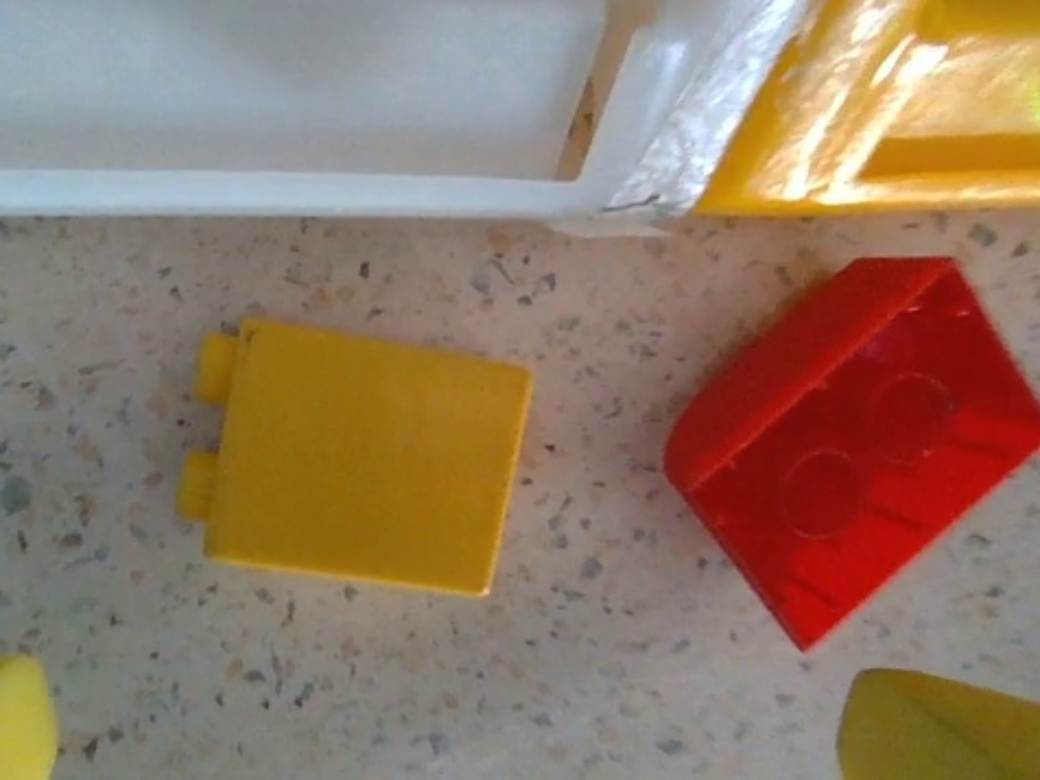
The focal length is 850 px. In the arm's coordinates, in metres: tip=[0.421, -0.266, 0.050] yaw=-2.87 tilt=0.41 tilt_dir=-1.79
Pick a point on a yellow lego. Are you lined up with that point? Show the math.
Yellow lego: pixel (368, 455)
Where the gripper would land: (396, 596)
Offset right in the image: about -0.006 m
Offset up in the image: about 0.026 m
Image right, in the arm's axes = (cos(yaw), sin(yaw)) = (cos(-2.87), sin(-2.87)) = (-0.963, -0.268)
Image up, in the arm's axes = (-sin(yaw), cos(yaw)) = (0.268, -0.963)
Move = offset right * image right + offset up * image up = -0.006 * (-0.963, -0.268) + 0.026 * (0.268, -0.963) = (0.013, -0.023) m
Target = tip + move = (0.421, -0.266) + (0.013, -0.023) = (0.434, -0.289) m
Length of the move = sqrt(0.013^2 + (-0.023)^2) = 0.026 m
Lined up (within 0.02 m)? 0.026 >= 0.02, so no
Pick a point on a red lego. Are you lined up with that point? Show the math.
Red lego: pixel (881, 409)
Where the gripper would land: (396, 596)
Offset right in the image: about 0.061 m
Offset up in the image: about 0.031 m
Image right, in the arm's axes = (cos(yaw), sin(yaw)) = (cos(-2.87), sin(-2.87)) = (-0.963, -0.268)
Image up, in the arm's axes = (-sin(yaw), cos(yaw)) = (0.268, -0.963)
Move = offset right * image right + offset up * image up = 0.061 * (-0.963, -0.268) + 0.031 * (0.268, -0.963) = (-0.050, -0.046) m
Target = tip + move = (0.421, -0.266) + (-0.050, -0.046) = (0.371, -0.312) m
Length of the move = sqrt((-0.050)^2 + (-0.046)^2) = 0.068 m
Lined up (within 0.02 m)? 0.068 >= 0.02, so no
